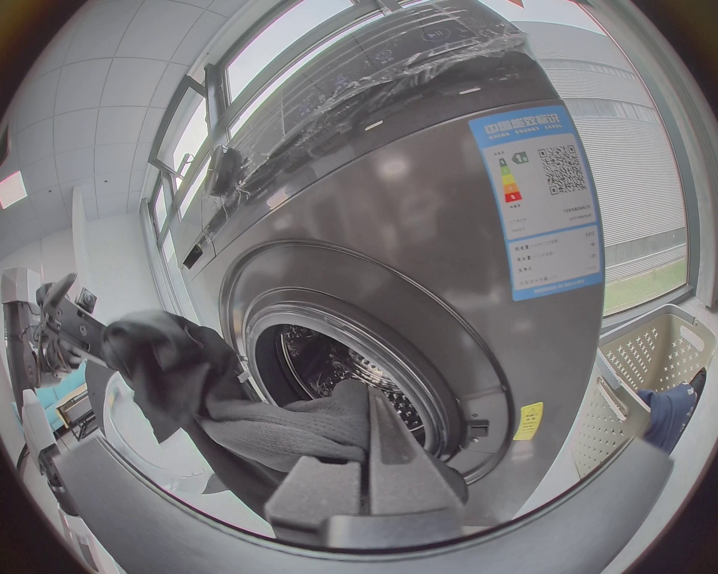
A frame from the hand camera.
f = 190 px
**Point 318,272 is less than 3.8 in from camera, true?
a) No
b) Yes**
a)

**Depth of point 479,198 from the viewer?
a) 3.7 in
b) 2.3 in
c) 1.5 in
d) 0.9 in**
a)

**Estimate the true distance between point 494,262 and point 207,298.
a) 8.2 in
b) 16.2 in
c) 32.2 in**
b)

**Calculate the distance from point 245,179 to point 479,198.
a) 7.6 in
b) 0.8 in
c) 1.6 in
d) 3.5 in**
a)

**Pick the nearer of point 245,179 and point 367,145.
a) point 367,145
b) point 245,179**
a)

**Which is further off, point 297,380 or point 207,298?
a) point 207,298
b) point 297,380**
b)

**Point 494,262 is how far from the camera?
a) 14.9 in
b) 7.7 in
c) 4.0 in
d) 2.1 in**
c)

